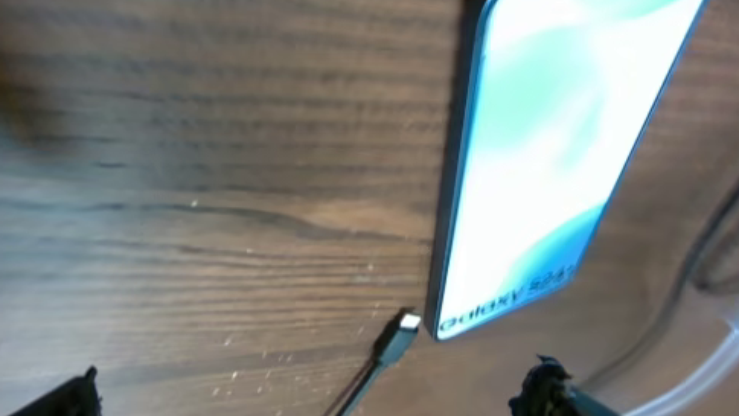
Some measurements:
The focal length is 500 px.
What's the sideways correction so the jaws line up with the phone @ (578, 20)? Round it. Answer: 0.07 metres right.
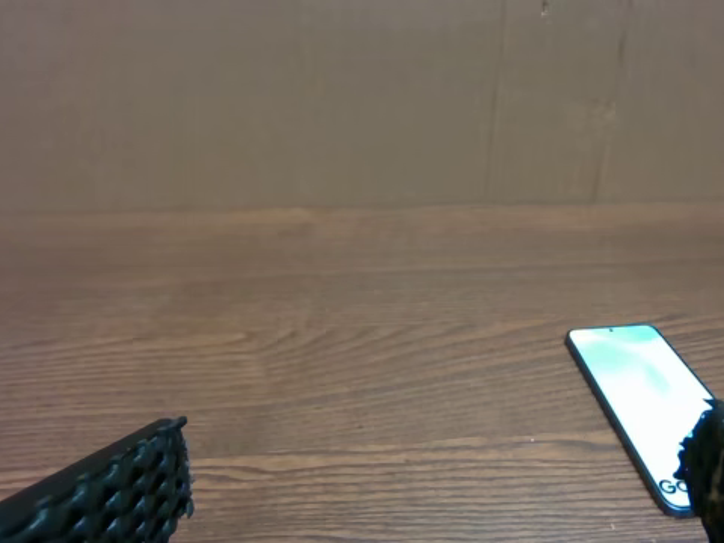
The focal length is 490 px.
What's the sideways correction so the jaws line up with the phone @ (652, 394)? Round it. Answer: 0.15 metres right.
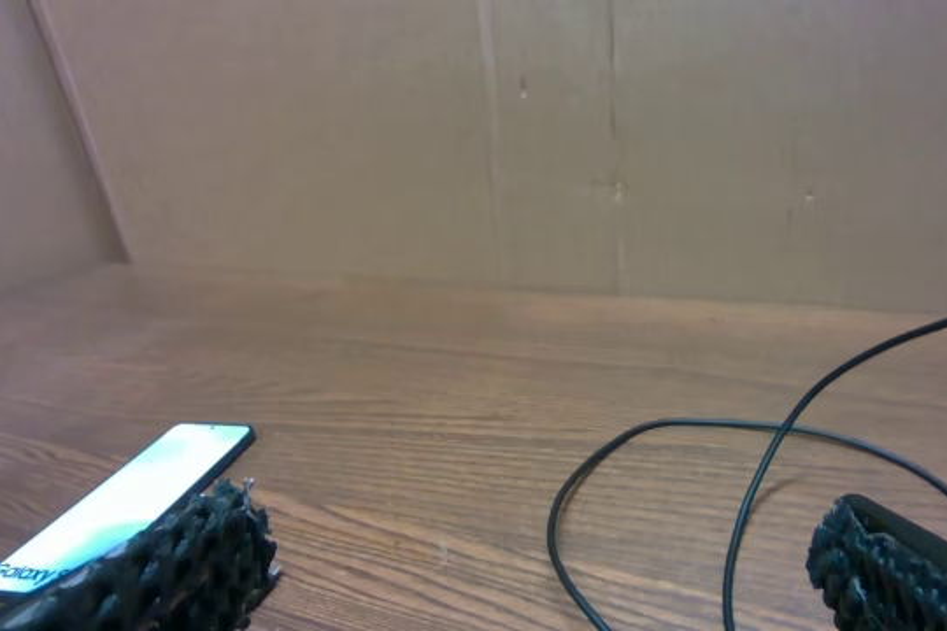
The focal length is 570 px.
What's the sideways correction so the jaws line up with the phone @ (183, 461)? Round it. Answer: 0.27 metres left.
